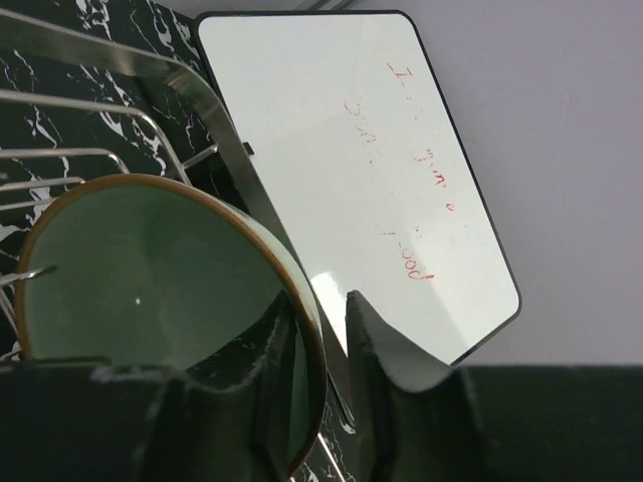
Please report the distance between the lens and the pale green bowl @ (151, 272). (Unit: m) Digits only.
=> 0.17
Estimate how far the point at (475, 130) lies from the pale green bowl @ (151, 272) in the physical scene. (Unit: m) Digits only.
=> 0.46
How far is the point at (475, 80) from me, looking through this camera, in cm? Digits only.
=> 50
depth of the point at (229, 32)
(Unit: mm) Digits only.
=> 369
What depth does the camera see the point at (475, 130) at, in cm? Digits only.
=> 51
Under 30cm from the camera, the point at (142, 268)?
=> Yes
